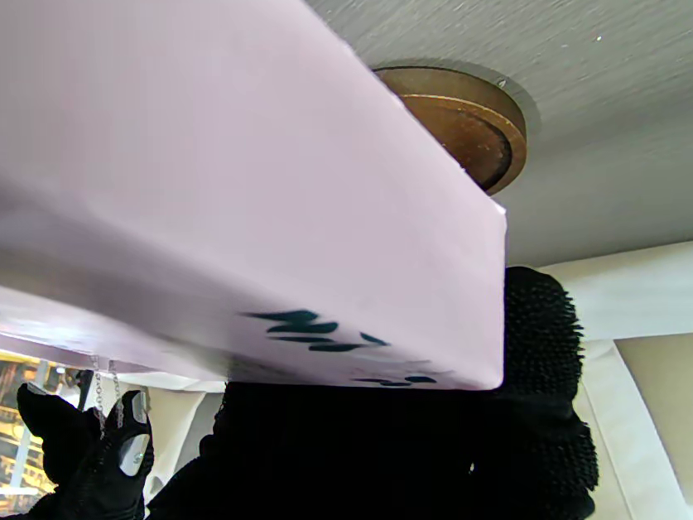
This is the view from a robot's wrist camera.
The estimated depth of pixel (445, 40) from the camera is 18.8cm.
Pixel (531, 373) has a depth from the camera of 9.6cm.
From where the picture was taken, pixel (551, 423) is about 9.6cm away.
Of pixel (579, 132) and pixel (690, 458), the more remote from the camera is pixel (690, 458).
From the lens, pixel (690, 233) is about 36.0cm away.
The direct distance between pixel (690, 233) and pixel (645, 411) works out to 13.4cm.
A straight line from pixel (531, 373) to pixel (579, 132) would be 18.8cm long.
The photo places pixel (645, 411) at a depth of 35.7cm.
